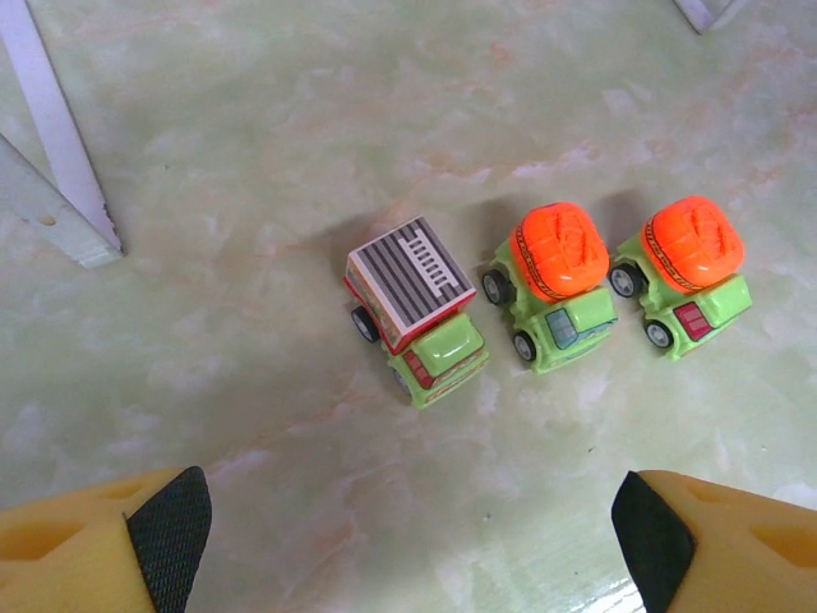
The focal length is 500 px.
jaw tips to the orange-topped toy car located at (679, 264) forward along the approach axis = 0.081 m
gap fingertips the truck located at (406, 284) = 0.058 m
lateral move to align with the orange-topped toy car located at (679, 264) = right: 0.086 m
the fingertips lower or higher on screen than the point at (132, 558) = higher
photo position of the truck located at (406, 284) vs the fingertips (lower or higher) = higher
